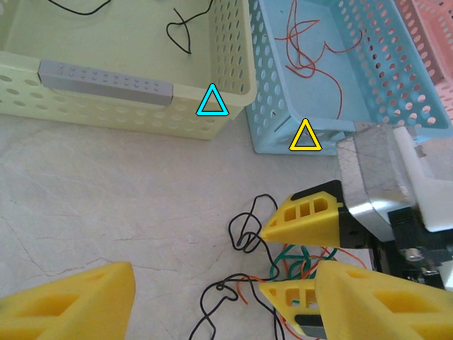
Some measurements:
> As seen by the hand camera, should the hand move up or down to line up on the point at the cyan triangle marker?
Go up.
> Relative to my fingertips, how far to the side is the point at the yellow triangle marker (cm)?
It comes to 7.5cm right.
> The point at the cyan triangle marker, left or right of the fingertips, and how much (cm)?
Roughly 0.7cm left for the point at the cyan triangle marker.
